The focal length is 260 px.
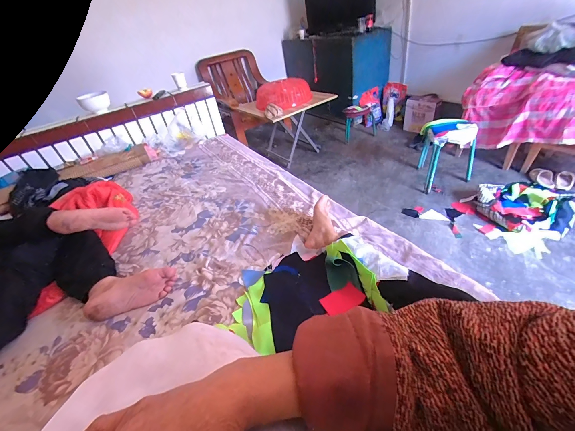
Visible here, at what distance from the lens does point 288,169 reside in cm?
228.9

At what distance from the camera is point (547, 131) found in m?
1.495

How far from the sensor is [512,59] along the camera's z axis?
1.620 m

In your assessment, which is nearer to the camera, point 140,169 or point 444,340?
point 444,340

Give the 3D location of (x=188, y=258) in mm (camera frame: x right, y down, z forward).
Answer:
(-318, 139, 828)

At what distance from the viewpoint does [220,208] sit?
102.2cm

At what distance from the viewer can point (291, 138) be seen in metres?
2.659

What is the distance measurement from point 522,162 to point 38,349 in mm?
2665

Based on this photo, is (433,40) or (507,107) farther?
(433,40)

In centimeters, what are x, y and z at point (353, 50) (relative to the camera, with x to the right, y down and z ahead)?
(62.6, -156.9, 245.4)

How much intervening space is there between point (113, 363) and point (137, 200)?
1071 mm

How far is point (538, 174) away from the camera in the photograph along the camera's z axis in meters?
1.659

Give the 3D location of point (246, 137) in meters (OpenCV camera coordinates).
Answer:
(-0.432, -0.807, 2.692)

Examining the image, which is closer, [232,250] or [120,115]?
[232,250]

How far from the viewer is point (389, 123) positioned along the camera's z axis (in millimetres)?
2564

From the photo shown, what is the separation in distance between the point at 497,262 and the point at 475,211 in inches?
14.38

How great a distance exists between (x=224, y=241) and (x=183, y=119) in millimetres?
981

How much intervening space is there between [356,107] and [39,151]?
7.540ft

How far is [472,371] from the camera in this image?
22.2 cm

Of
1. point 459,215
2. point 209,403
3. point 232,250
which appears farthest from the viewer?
point 459,215

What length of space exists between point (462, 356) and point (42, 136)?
1771 mm

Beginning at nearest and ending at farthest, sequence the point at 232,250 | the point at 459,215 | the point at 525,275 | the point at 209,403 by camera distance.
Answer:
the point at 209,403 → the point at 232,250 → the point at 525,275 → the point at 459,215

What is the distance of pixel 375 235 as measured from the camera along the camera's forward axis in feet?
2.645
